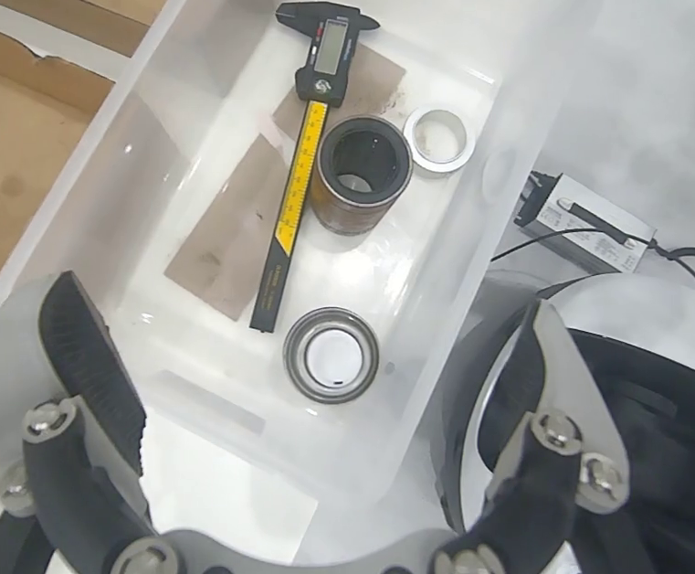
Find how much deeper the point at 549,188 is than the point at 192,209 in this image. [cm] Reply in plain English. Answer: Depth-wise, the point at 549,188 exceeds the point at 192,209 by 74.9 centimetres.
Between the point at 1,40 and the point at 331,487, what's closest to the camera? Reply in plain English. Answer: Of the two, the point at 1,40 and the point at 331,487, the one nearest the camera is the point at 331,487.
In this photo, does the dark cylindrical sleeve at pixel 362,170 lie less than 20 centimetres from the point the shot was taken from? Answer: nope
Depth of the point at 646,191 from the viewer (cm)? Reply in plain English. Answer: The point at 646,191 has a depth from the camera of 110.8 centimetres.
